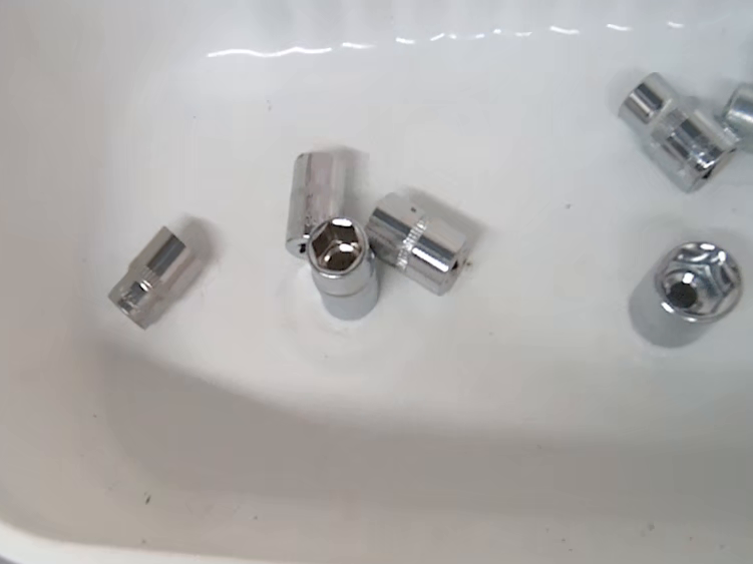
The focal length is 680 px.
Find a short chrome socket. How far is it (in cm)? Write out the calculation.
Position in the image: (686, 295)
Endpoints: (659, 261), (709, 324)
Apparent size = √((709 − 659)² + (324 − 261)²) = 80 px
Actual size ≈ 1.8 cm
Distance = focal length × actual size / apparent size = 680 × 1.8 / 80 = 15.3 cm
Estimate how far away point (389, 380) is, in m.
0.185
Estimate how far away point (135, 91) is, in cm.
20.8
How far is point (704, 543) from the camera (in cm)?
16.2
